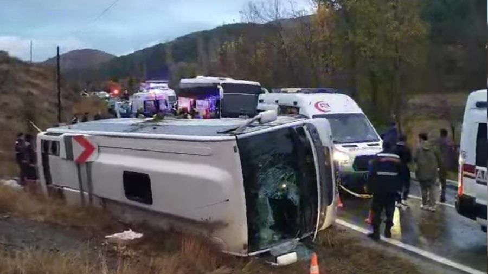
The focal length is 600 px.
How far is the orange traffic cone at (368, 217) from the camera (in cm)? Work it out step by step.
Edge pixels: (370, 209), (367, 223)
Real span ≈ 24.5 cm
Apparent span = √((370 - 367)² + (223 - 209)²) = 14 px
Depth = focal length × real span / apparent span = 600 × 24.5 / 14 = 1050.0 cm
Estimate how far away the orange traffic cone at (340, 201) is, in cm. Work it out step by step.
Edge pixels: (339, 194), (338, 207)
Real span ≈ 25.6 cm
Apparent span = √((339 - 338)² + (207 - 194)²) = 13 px
Depth = focal length × real span / apparent span = 600 × 25.6 / 13 = 1181.5 cm
